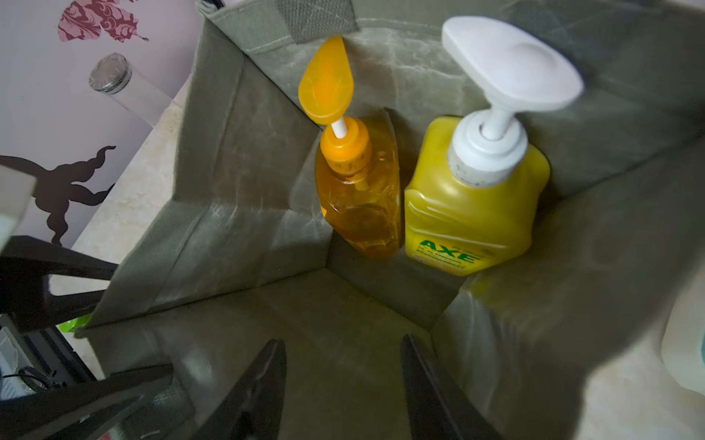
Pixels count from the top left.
- Do you agree or disagree: the gripper isn't to the right of the yellow AXE pump bottle at 470,213 in the wrist camera image.
= agree
- In the camera's view, should the gripper head right or left to get from the orange pump bottle at 358,205 to the yellow AXE pump bottle at 470,213?
= right
